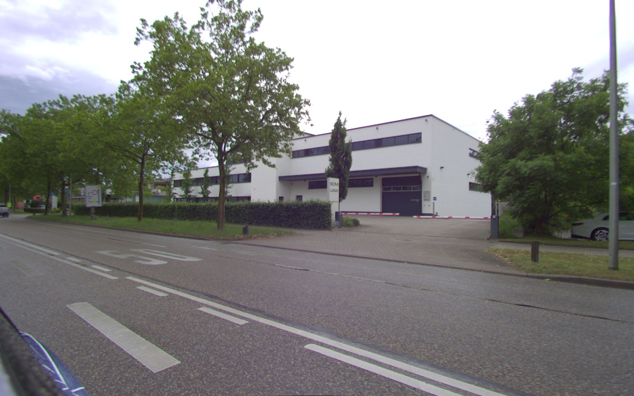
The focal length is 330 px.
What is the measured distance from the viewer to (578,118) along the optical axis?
12.6 m

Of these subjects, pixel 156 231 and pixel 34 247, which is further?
pixel 156 231

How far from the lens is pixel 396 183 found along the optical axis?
32.5 m

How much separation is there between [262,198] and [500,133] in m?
29.9

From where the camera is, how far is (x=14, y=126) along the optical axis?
36.3 meters

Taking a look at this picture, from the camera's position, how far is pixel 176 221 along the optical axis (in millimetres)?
25157

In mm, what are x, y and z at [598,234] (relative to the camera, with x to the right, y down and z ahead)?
(12479, 1614, 14373)

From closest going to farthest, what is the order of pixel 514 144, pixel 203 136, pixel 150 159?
pixel 514 144 < pixel 203 136 < pixel 150 159

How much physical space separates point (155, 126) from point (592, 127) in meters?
20.5

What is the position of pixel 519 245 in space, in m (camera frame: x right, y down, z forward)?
(8.09, 1.82, 12.84)

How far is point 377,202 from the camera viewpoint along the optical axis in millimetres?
33478

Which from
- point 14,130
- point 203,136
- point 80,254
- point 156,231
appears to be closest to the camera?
point 80,254

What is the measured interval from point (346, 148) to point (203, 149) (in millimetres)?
9691

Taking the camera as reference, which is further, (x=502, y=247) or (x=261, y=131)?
(x=261, y=131)

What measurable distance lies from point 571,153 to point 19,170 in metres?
45.0

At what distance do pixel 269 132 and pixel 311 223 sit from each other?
19.2 feet

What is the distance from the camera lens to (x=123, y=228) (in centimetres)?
2353

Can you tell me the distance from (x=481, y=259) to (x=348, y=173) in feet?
45.1

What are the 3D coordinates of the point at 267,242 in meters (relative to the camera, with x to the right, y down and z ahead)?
(-2.04, 2.03, 15.16)

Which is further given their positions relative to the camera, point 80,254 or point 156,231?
point 156,231

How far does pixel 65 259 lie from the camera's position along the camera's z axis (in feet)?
29.9

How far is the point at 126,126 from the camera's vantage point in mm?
21086

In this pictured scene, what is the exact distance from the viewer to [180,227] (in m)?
21.0
